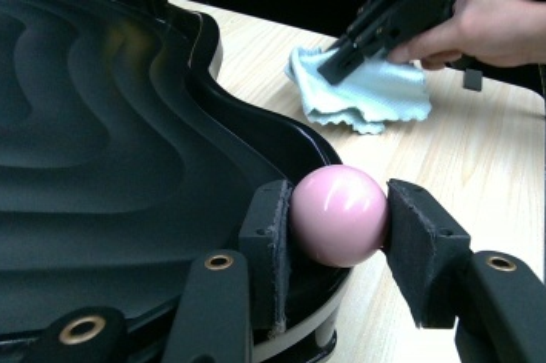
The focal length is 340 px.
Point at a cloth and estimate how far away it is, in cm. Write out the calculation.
Location: (380, 94)
Opposite edges: (299, 86), (429, 99)
Size in pixels = √((429 − 299)² + (99 − 86)²) = 131 px
Physical size ≈ 12.8 cm
Depth = focal length × physical size ÷ size in pixels = 340 × 12.8 ÷ 131 = 33.2 cm
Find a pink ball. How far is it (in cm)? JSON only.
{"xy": [339, 208], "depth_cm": 9.5}
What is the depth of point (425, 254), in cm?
7.7
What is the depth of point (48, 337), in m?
0.053
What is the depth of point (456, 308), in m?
0.074
